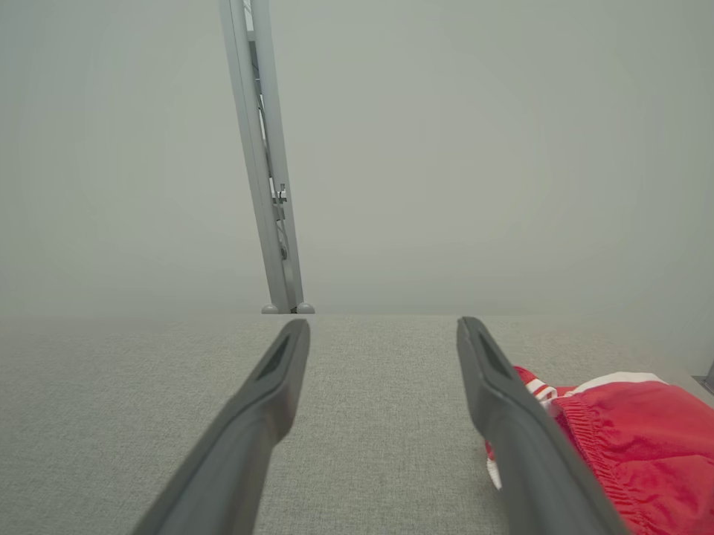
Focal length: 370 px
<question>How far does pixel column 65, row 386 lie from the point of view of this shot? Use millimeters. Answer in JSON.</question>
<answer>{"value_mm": 398}</answer>
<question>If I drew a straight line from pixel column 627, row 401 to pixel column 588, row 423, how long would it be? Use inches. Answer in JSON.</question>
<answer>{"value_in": 1.6}</answer>
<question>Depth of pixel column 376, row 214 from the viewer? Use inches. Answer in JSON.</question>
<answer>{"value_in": 27.5}</answer>
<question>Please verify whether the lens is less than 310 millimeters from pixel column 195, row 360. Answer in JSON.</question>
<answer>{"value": false}</answer>
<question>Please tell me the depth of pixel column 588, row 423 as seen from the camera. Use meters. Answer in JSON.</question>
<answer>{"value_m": 0.227}</answer>
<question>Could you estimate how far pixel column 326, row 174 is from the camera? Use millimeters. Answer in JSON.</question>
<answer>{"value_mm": 682}</answer>
